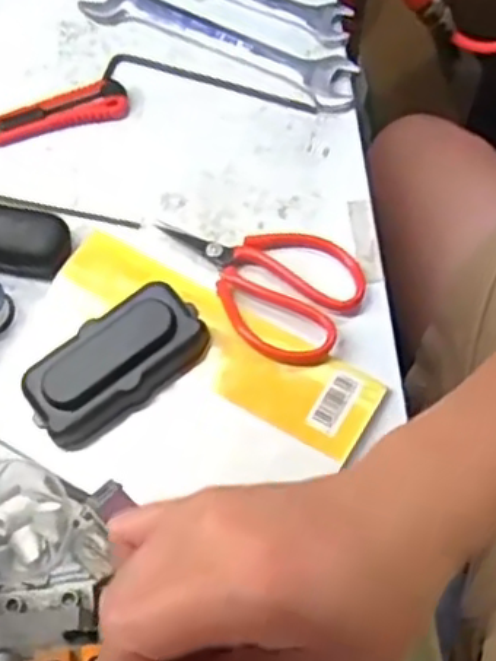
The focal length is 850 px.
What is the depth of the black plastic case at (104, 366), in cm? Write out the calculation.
Opposite edges: (39, 425), (190, 305)
True span ≈ 11.1 cm
Span in the image = √((190 - 39)² + (425 - 305)²) = 193 px
Distance from the camera = focal length · true span / span in the image = 850 · 11.1 / 193 = 48.9 cm
